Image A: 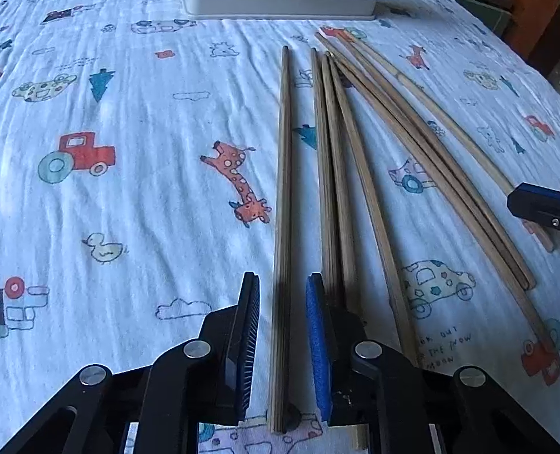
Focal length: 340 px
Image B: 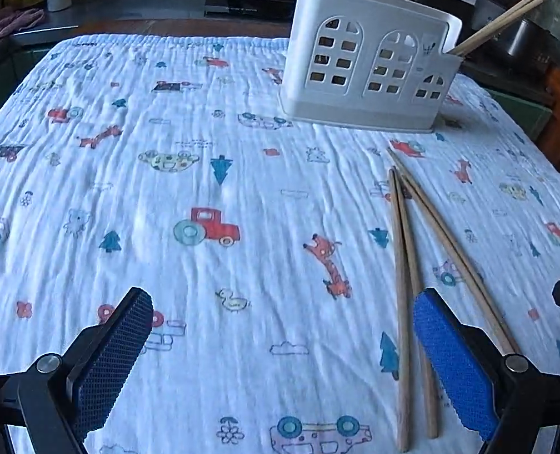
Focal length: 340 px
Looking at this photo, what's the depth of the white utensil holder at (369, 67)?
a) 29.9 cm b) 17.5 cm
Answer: a)
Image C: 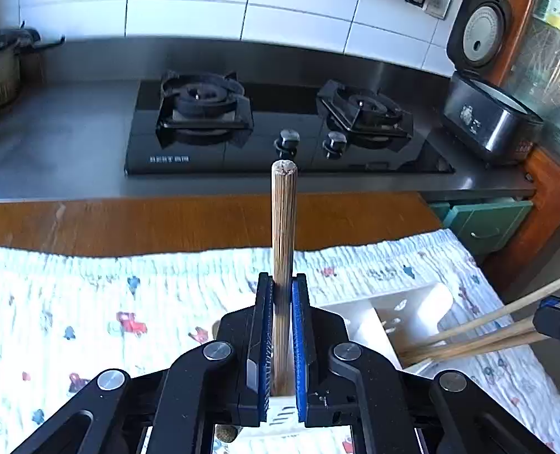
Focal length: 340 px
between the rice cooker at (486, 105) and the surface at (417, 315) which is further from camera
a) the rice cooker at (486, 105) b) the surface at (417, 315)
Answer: a)
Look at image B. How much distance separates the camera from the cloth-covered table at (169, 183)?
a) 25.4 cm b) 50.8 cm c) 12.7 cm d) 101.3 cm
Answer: a)
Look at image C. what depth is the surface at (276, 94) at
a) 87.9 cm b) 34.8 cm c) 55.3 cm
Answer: a)
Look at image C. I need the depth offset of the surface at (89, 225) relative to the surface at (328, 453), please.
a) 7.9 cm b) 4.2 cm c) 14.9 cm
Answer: c)
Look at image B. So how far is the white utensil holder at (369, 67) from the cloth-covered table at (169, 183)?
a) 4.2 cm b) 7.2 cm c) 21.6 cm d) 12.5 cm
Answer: c)
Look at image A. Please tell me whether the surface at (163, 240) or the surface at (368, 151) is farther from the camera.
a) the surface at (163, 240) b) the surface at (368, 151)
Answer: b)
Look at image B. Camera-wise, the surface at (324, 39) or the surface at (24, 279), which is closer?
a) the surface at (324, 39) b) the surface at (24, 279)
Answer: b)
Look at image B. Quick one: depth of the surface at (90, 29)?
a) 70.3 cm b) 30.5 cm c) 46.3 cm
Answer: c)
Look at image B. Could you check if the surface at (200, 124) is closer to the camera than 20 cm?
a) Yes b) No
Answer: b)
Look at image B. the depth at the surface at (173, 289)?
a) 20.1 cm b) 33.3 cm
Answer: a)
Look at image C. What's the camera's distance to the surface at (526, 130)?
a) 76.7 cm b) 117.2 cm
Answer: a)
